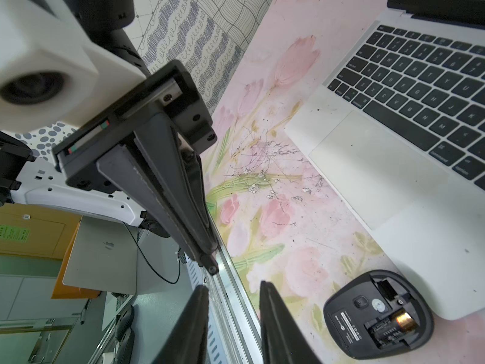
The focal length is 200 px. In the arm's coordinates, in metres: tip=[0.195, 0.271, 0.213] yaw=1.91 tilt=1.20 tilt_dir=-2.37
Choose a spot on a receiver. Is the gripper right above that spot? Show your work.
Receiver: pixel (211, 265)
Where the gripper would land: (363, 304)
Error right in the image ≈ -0.024 m
Error up in the image ≈ 0.015 m
Image right, in the arm's axes = (cos(yaw), sin(yaw)) = (cos(1.91), sin(1.91)) = (-0.333, 0.943)
Image up, in the arm's axes = (-sin(yaw), cos(yaw)) = (-0.943, -0.333)
Move = error right × image right + error up × image up = -0.024 × (-0.333, 0.943) + 0.015 × (-0.943, -0.333) = (-0.006, -0.028) m
Goal = tip + move = (0.195, 0.271) + (-0.006, -0.028) = (0.189, 0.243) m
Distance to move = √((-0.006)² + (-0.028)²) = 0.029 m
Lined up (within 0.02 m)? 0.029 ≥ 0.02, so no
